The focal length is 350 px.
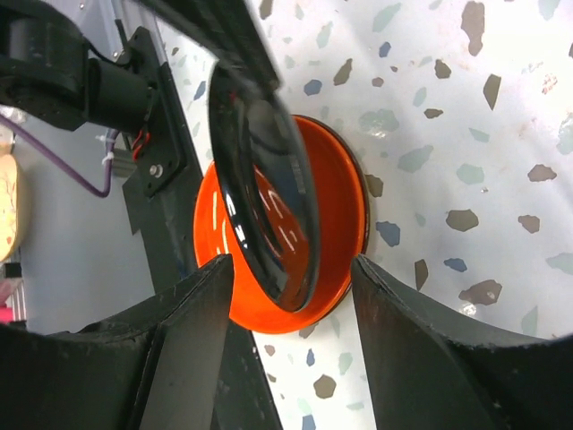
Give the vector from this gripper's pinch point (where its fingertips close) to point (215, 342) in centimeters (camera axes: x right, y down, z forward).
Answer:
(-2.5, 2.3, -3.2)

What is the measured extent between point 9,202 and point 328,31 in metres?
0.660

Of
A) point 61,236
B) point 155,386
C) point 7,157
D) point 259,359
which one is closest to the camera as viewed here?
point 155,386

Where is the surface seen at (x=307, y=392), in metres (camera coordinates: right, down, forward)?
(0.010, 0.120, 0.244)

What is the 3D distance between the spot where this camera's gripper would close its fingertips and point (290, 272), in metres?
0.029

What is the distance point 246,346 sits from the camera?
0.921 feet

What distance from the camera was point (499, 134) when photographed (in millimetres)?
181

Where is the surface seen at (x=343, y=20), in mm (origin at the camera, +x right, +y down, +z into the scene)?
(35, -140, 245)

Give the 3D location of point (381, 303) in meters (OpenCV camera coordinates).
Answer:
(0.025, 0.023, 0.099)

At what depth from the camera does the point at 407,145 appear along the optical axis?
21.1 centimetres

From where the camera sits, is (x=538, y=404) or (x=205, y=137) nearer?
(x=538, y=404)

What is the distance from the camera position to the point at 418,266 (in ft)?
0.666

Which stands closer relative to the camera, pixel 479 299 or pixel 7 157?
pixel 479 299

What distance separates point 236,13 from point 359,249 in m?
0.137

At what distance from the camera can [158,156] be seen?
363 mm

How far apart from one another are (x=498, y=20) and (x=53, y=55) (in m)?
0.320

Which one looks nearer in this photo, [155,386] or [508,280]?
[155,386]

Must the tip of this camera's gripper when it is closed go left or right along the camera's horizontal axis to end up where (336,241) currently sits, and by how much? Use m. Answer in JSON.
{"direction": "right", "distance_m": 0.028}

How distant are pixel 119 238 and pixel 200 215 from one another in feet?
0.602

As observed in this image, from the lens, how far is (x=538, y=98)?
171 mm

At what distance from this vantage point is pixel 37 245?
588 millimetres

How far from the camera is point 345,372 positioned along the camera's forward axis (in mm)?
228

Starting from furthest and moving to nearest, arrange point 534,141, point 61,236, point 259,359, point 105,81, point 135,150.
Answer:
point 61,236 > point 135,150 > point 105,81 > point 259,359 > point 534,141

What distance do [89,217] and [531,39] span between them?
0.501 meters

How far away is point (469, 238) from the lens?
0.187 metres

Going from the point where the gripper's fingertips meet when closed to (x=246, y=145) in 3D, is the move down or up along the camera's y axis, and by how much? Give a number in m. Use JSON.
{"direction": "up", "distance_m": 0.054}

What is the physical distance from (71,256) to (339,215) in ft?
1.484
